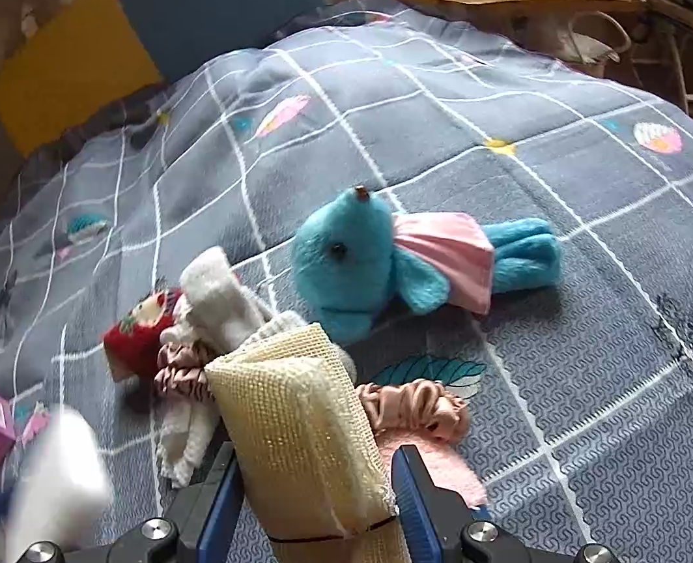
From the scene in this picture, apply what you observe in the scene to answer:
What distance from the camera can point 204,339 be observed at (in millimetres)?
207

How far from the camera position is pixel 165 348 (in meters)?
0.212

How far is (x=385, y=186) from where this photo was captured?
0.300 m

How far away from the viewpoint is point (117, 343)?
0.768 ft

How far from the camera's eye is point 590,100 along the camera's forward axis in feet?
1.081

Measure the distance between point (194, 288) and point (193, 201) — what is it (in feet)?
0.685

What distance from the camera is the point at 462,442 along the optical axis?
174 mm

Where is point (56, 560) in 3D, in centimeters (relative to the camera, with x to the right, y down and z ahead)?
(-5.9, 5.5, 5.0)

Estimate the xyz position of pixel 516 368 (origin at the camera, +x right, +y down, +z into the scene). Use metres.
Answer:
(0.089, 0.042, 0.190)

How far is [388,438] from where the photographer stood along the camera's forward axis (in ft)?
0.498

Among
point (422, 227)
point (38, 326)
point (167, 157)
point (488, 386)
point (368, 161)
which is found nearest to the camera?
point (488, 386)

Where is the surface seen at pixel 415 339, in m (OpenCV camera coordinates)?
(0.038, 0.032, 0.219)

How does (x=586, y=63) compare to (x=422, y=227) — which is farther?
(x=586, y=63)

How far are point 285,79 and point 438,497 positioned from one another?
45.4cm

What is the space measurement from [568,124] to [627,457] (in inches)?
11.30

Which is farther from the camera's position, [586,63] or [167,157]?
[586,63]

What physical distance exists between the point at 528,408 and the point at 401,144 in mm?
231

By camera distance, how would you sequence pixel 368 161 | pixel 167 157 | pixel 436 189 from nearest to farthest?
1. pixel 436 189
2. pixel 368 161
3. pixel 167 157

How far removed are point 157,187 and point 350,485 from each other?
1.355 feet

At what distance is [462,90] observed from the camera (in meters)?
0.393

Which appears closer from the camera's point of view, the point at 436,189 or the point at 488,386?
the point at 488,386

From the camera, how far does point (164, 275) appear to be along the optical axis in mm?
324

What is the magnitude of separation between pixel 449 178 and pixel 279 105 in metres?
0.211
